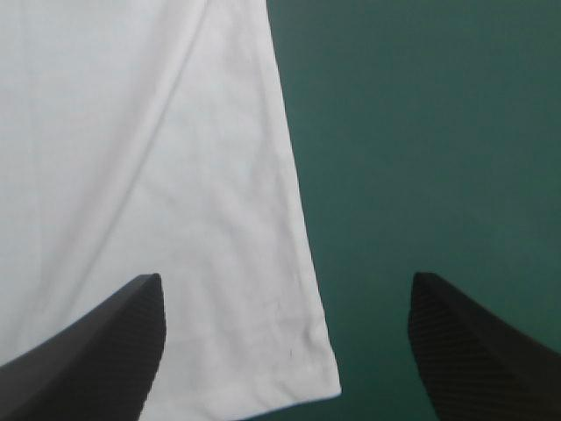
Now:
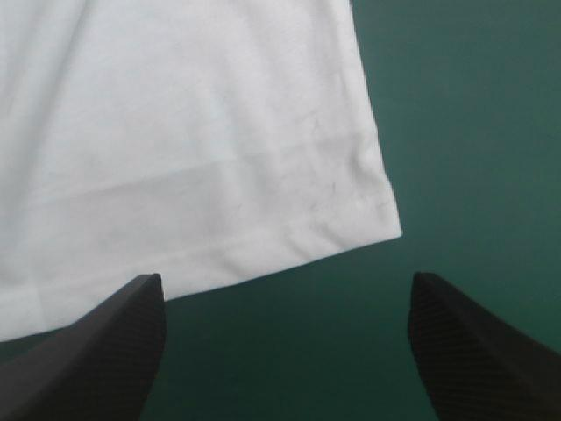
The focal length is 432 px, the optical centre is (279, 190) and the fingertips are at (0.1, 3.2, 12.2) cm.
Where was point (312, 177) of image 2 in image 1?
[275, 346]
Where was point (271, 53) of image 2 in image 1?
[246, 258]
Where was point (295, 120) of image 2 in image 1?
[263, 305]
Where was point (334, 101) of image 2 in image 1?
[292, 292]
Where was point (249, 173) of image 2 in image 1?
[225, 343]
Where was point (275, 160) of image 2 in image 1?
[246, 333]
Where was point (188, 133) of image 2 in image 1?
[181, 315]
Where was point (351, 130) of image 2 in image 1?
[304, 313]
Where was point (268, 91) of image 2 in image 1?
[243, 284]
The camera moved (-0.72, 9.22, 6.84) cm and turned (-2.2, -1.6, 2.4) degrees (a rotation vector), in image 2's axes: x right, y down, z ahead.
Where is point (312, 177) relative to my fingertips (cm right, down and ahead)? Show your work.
Same point in image 1: (275, 346)
Lens distortion: small
With the camera's turn undone = (275, 346) rotated by (2.2, 1.6, -2.4) degrees = (293, 327)
Shift in y = 327 - 177 = 150 px
Pixels from centre = 327 - 190 = 137 px
Depth = (focal length × move down - pixels from centre × move ahead) / shift = (432 × 9.22 - 137 × 6.84) / 150 = (3983.04 - 937.08) / 150 = 3045.96 / 150 = 20.3 cm
Right of the camera = (x - centre x) × depth / focal length = (312 - 279) × 20.3 / 432 = 1.6 cm
Down from the camera = (y - centre y) × depth / focal length = (177 - 190) × 20.3 / 432 = -0.6 cm
Offset = (right, down, depth) - fingertips = (1.6, -0.6, 20.3) - (0.1, 3.2, 12.2) = (1.5, -3.8, 8.1) cm
Would closing now pinch that exact spot? no
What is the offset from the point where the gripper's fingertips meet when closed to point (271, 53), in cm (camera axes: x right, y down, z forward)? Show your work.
Same point in image 1: (246, 258)
Lens distortion: small
With the camera's turn undone = (246, 258) rotated by (2.2, 1.6, -2.4) degrees = (261, 242)
Shift in y = 242 - 53 = 189 px
Pixels from centre = 242 - 190 = 52 px
Depth = (focal length × move down - pixels from centre × move ahead) / shift = (432 × 9.22 - 52 × 6.84) / 189 = (3983.04 - 355.68) / 189 = 3627.36 / 189 = 19.2 cm
Right of the camera = (x - centre x) × depth / focal length = (271 - 279) × 19.2 / 432 = -0.4 cm
Down from the camera = (y - centre y) × depth / focal length = (53 - 190) × 19.2 / 432 = -6.1 cm
Offset = (right, down, depth) - fingertips = (-0.4, -6.1, 19.2) - (0.1, 3.2, 12.2) = (-0.5, -9.3, 7.0) cm
Would closing now pinch that exact spot? no
